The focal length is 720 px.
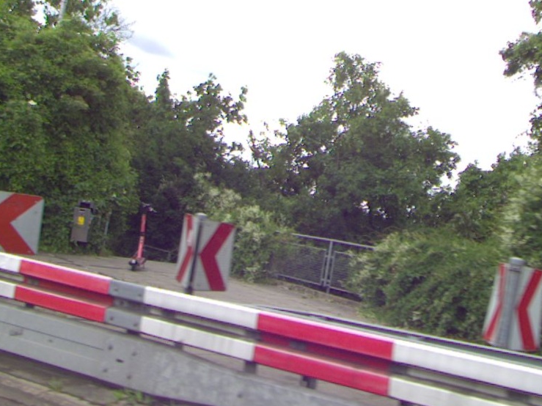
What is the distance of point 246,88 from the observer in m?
24.2

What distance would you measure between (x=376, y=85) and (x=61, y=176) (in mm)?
15562

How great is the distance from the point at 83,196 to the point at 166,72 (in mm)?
9812

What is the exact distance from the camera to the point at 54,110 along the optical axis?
15.9 m

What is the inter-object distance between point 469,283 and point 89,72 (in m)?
10.2

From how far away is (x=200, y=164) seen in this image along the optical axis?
2079 centimetres

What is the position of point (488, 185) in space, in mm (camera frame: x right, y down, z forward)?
(10768, -854, 35426)

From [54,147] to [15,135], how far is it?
1.55m

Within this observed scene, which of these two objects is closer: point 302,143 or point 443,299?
point 443,299

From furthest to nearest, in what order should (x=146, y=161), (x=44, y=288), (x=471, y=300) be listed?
(x=146, y=161) → (x=471, y=300) → (x=44, y=288)

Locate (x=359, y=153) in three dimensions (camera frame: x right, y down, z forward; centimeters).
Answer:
(342, -183, 2789)

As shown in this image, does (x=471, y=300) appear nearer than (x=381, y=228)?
Yes

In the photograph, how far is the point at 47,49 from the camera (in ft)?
53.1

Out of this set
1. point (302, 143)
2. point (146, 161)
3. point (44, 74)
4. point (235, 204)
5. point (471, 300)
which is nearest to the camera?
point (471, 300)

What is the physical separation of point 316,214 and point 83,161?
9.96 m

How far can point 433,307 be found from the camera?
11033mm

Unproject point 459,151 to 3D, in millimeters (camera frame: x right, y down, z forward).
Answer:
(7684, -2015, 29269)

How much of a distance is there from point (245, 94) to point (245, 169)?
2.42 m

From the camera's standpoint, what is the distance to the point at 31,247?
20.3 ft

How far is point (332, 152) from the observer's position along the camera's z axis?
26.6 metres

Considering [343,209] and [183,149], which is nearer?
[183,149]

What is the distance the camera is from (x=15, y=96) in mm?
15139

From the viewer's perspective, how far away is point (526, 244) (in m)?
9.01
